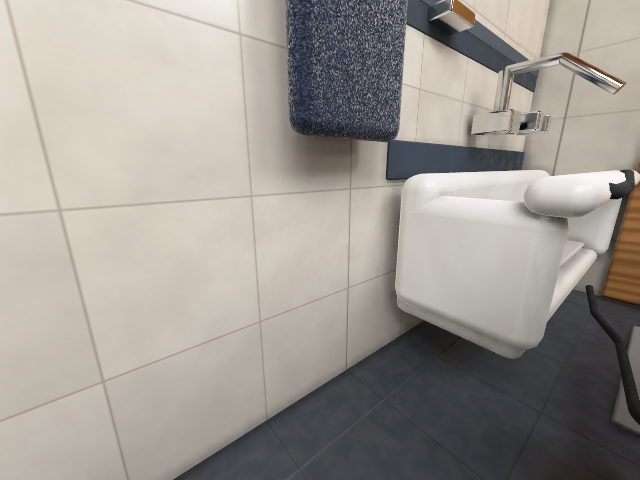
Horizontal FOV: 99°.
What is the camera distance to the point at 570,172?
1431 millimetres

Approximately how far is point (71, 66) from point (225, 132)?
220 mm

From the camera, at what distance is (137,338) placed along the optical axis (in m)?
0.495

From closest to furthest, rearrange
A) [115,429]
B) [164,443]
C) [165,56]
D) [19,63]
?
[19,63] < [165,56] < [115,429] < [164,443]

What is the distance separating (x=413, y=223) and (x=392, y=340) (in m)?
0.521

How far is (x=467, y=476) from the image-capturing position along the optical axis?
23.60 inches

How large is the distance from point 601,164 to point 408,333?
4.238ft

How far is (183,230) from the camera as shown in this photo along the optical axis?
1.667ft

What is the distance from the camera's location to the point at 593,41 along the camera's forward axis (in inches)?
50.89

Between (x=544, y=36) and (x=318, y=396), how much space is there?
2026 mm

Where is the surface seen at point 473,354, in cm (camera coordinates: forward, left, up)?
(98.8, -55.8, -41.6)

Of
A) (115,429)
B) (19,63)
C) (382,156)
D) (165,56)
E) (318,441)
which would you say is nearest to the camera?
(19,63)

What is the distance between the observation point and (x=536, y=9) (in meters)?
1.303

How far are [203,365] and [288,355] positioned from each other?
0.228 m

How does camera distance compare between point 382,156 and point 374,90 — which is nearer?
point 374,90

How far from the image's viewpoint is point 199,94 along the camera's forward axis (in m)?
0.481

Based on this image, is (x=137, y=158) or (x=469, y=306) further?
(x=469, y=306)

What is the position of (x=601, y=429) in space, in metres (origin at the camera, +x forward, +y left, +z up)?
(0.704, -0.729, -0.491)

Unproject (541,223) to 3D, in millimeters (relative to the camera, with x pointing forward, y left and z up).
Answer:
(568, -462, 34)

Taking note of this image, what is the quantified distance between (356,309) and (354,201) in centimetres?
35.3

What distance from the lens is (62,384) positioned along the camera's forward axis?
440 mm

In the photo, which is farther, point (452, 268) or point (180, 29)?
point (452, 268)

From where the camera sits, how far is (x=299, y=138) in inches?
24.62
